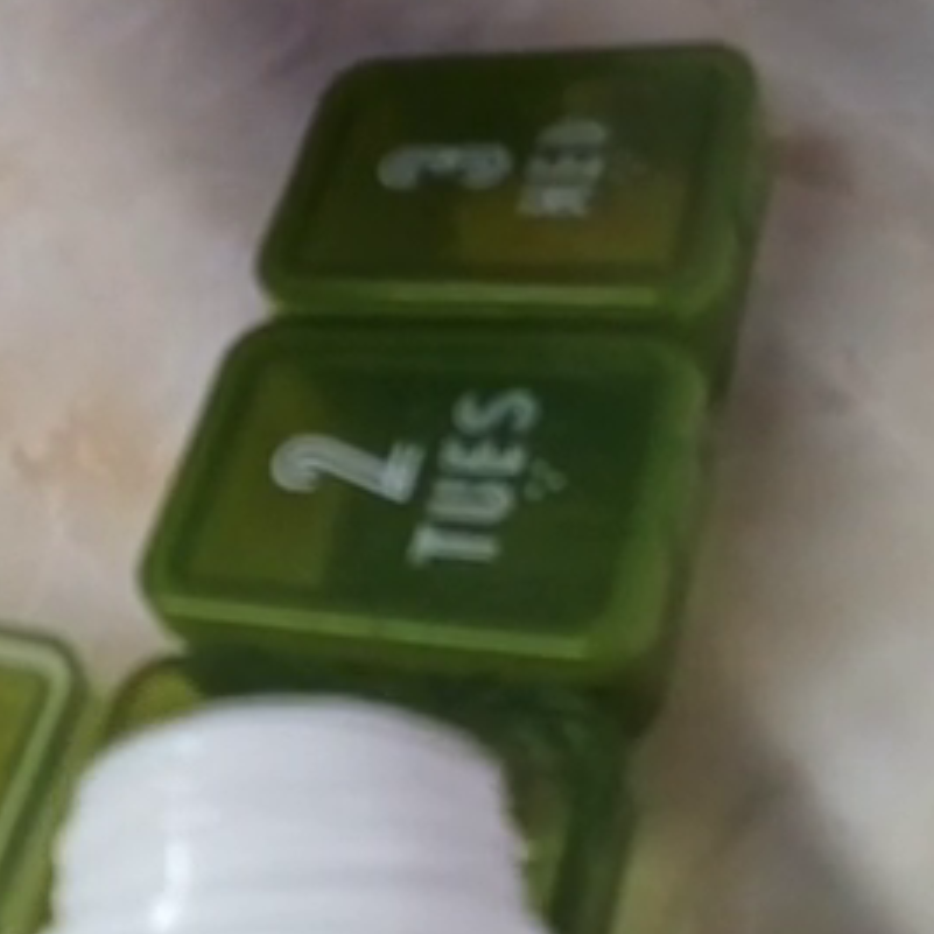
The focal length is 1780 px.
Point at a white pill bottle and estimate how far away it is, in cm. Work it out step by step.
Location: (288, 869)
Opposite edges: (57, 879), (522, 879)
Size in the image = 522 − 57 = 465 px
True size ≈ 2.5 cm
Depth = focal length × true size ÷ size in the image = 1780 × 2.5 ÷ 465 = 9.6 cm
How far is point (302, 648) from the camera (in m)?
0.127
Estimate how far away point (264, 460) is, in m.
0.136
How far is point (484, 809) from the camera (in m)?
0.094
